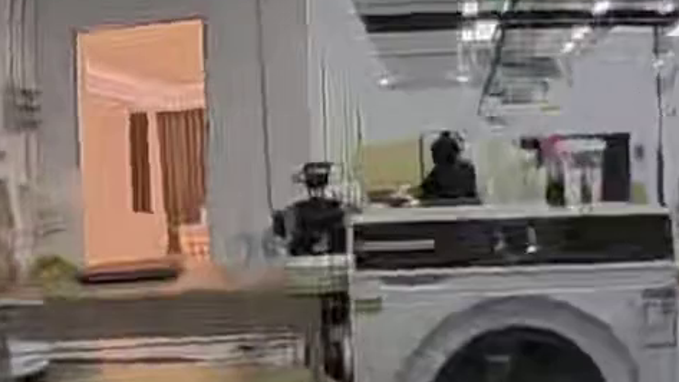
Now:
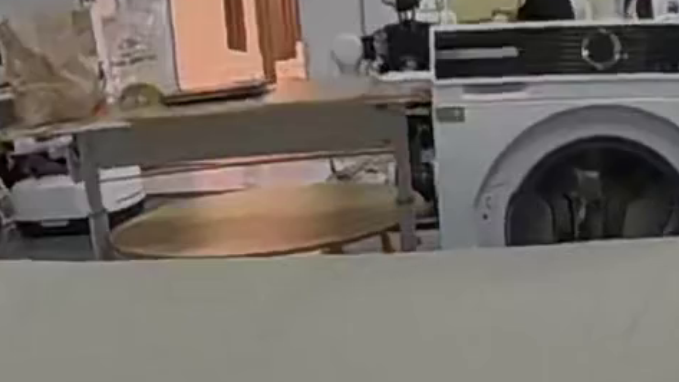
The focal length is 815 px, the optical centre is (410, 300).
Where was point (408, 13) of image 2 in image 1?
[318, 190]
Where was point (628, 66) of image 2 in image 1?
[543, 257]
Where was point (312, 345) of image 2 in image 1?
out of view
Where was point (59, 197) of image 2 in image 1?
out of view
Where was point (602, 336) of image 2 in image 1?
out of view
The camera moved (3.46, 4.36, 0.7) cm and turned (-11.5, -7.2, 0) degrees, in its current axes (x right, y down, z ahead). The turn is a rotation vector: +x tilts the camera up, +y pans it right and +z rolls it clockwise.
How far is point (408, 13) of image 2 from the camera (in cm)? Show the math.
Match in image 1: (318, 190)
Lens distortion: too large to triangulate
Depth: about 274.6 cm
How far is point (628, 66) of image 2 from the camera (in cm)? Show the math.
Match in image 1: (543, 257)
Lens distortion: too large to triangulate
Depth: about 130.7 cm
